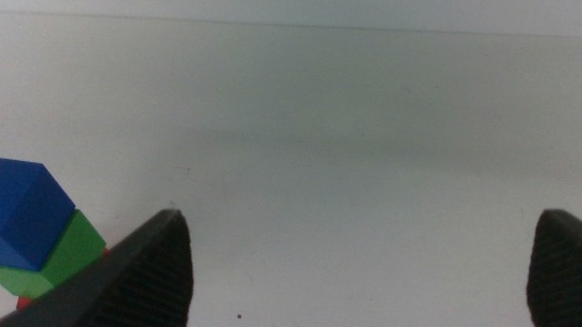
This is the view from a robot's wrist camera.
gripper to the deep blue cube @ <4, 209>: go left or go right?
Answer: left
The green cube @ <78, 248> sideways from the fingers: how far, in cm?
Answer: 18.3 centimeters left or so.
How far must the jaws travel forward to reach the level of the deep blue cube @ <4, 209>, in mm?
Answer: The deep blue cube @ <4, 209> is 191 millimeters ahead.
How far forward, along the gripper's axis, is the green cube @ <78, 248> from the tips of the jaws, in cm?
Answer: Something like 23.1 centimeters.
